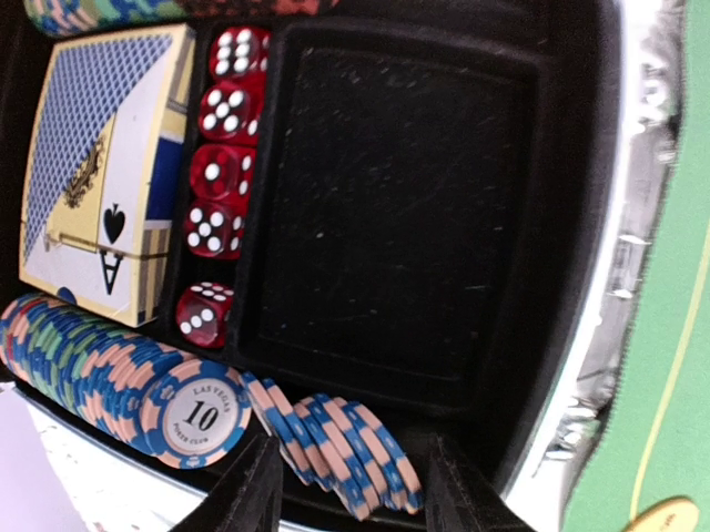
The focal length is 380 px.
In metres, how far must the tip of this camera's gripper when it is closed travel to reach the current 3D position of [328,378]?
0.023

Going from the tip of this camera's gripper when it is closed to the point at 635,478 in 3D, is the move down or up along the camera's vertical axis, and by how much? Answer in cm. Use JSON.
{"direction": "down", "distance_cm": 3.7}

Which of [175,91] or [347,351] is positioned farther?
[347,351]

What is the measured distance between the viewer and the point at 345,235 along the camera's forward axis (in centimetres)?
11.0

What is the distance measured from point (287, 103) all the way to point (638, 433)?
0.166 m

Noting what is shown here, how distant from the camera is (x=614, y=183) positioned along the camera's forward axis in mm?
69

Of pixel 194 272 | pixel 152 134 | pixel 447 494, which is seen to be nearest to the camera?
pixel 447 494

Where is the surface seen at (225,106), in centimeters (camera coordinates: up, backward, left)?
(4.2, -9.3, 3.4)

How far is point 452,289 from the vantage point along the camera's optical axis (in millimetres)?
107

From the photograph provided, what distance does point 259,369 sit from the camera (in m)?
0.106

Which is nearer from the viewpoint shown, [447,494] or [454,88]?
[447,494]

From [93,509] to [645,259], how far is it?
0.315m

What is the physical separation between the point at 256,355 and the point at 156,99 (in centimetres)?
8.0

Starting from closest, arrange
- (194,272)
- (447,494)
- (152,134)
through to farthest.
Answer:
1. (447,494)
2. (152,134)
3. (194,272)

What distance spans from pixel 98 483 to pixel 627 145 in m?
0.282

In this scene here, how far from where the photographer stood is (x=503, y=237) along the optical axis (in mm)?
99

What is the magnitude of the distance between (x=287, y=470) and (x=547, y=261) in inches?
3.91

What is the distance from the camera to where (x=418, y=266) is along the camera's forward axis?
108mm

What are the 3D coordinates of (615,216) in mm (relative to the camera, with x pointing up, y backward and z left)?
(10, -70, -59)

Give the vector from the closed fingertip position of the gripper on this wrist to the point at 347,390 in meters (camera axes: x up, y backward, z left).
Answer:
(0.015, -0.010, 0.002)

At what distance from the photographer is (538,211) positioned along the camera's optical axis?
8.6 centimetres

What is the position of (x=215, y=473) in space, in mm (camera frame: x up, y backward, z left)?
(-72, -108, 46)

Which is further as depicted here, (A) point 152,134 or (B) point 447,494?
(A) point 152,134

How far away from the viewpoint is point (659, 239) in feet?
0.295

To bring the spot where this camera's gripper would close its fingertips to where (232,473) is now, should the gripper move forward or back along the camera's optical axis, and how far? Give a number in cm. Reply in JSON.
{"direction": "back", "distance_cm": 2.3}

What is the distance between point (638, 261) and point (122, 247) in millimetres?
152

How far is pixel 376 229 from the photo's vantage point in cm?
10.8
